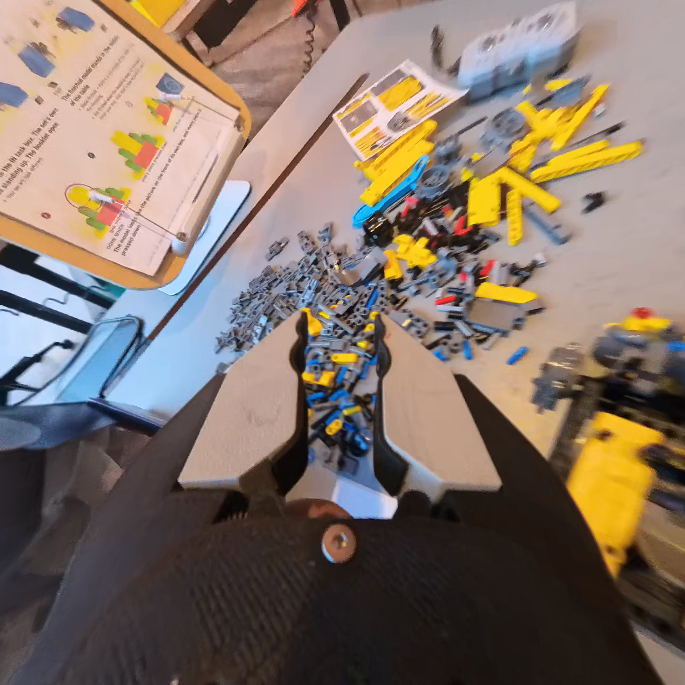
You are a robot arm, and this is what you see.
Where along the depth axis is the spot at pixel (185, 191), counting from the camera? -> The depth is 0.361 meters.
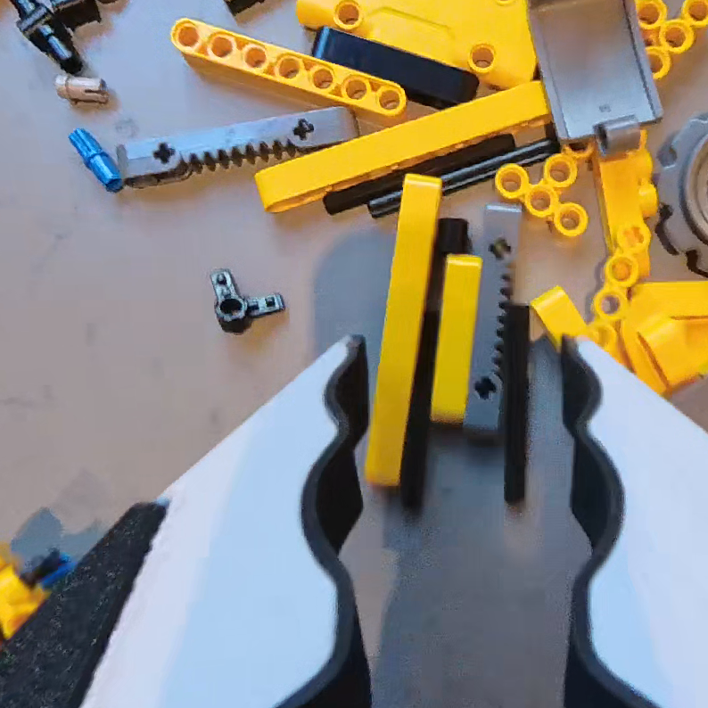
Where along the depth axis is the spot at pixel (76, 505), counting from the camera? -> The depth is 0.184 meters.
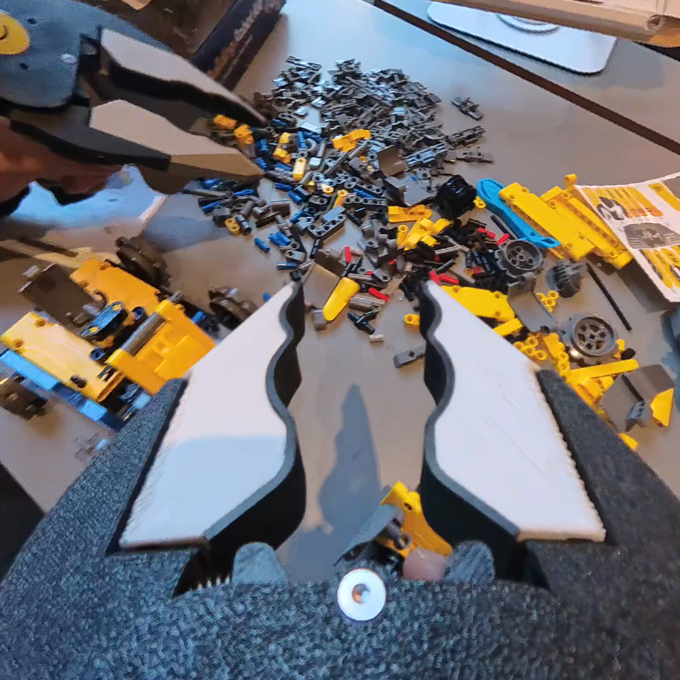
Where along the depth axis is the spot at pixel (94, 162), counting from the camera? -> The depth is 0.234 meters.
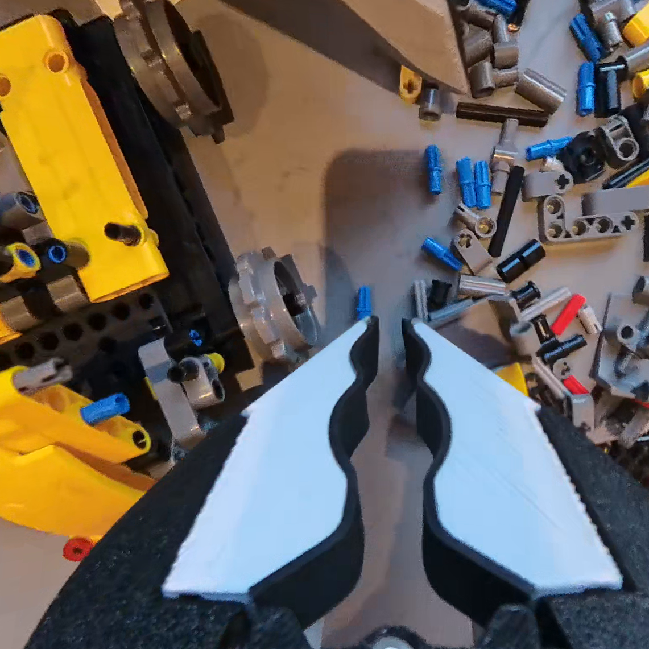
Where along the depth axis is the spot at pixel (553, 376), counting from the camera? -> The depth is 0.152 meters.
